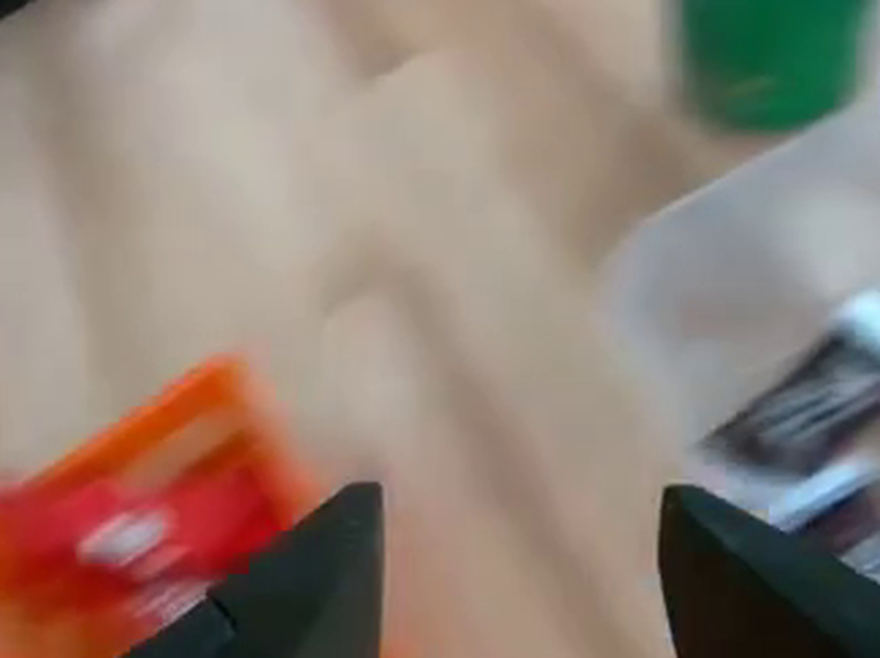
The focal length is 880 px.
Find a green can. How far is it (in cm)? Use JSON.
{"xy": [767, 12], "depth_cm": 24.5}
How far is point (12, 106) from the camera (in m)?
0.440
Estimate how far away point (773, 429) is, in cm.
24.0
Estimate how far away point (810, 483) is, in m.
0.230
